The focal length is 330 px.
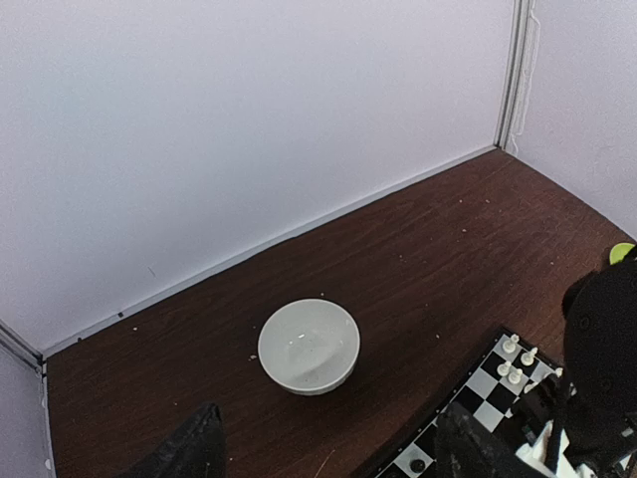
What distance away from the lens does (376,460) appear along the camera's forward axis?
32.4 cm

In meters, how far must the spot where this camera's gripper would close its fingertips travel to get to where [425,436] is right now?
0.299

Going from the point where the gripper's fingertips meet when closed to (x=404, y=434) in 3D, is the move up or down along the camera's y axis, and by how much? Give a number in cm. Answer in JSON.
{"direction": "down", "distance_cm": 15.5}

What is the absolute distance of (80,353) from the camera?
0.440 metres

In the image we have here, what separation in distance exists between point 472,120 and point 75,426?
3.224 feet

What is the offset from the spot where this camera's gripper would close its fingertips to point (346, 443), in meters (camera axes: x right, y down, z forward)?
(0.021, 0.171, 0.249)

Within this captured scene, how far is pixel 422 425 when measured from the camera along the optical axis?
33.4cm

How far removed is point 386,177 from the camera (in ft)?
2.203

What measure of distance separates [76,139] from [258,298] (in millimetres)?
349

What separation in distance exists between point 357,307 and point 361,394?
0.133 m

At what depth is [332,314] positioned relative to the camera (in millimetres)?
406

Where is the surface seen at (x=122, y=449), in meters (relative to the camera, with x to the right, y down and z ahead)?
(-0.272, 0.266, 0.334)

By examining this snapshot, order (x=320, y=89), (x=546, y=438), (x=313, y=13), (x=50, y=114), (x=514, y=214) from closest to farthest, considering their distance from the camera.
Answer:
1. (x=546, y=438)
2. (x=50, y=114)
3. (x=313, y=13)
4. (x=320, y=89)
5. (x=514, y=214)

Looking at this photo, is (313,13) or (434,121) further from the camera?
(434,121)

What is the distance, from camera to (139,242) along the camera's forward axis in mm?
465

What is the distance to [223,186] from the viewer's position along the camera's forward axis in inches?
19.47

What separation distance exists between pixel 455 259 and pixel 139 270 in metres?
0.519

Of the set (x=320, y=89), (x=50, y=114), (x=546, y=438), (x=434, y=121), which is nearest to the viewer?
(x=546, y=438)

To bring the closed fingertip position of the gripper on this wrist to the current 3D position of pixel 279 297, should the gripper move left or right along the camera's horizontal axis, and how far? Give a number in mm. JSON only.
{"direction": "left", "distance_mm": 75}

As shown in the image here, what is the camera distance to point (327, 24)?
16.58 inches

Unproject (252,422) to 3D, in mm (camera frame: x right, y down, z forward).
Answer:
(-92, 212, 366)

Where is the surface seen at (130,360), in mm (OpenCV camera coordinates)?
(-299, 170, 431)

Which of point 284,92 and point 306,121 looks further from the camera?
point 306,121

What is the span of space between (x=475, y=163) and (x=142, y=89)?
69.1 centimetres

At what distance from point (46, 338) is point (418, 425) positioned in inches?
24.51

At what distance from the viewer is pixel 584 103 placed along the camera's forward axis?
55.4 centimetres

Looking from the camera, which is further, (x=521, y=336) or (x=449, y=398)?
(x=521, y=336)
